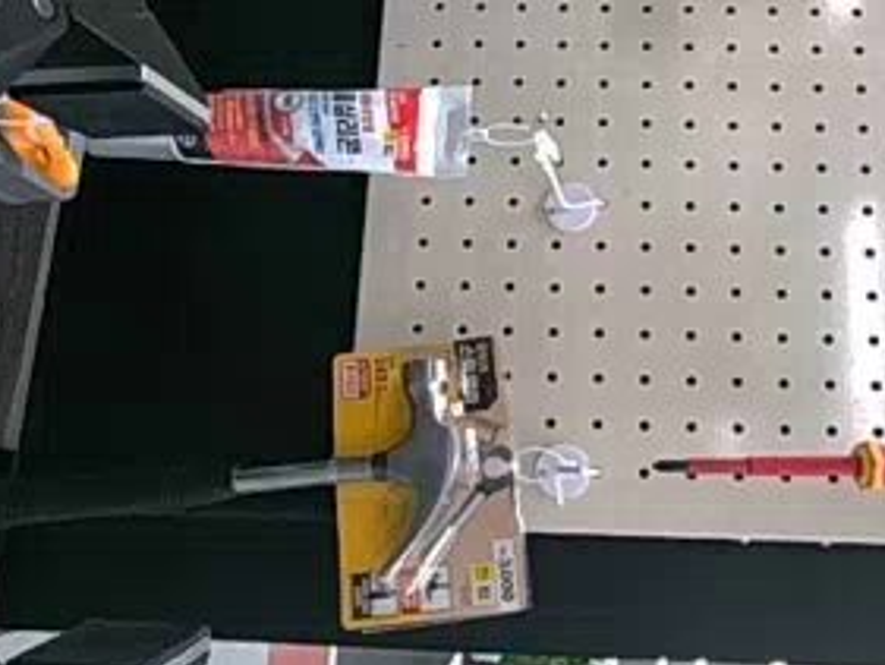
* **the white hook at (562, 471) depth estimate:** 328 millimetres
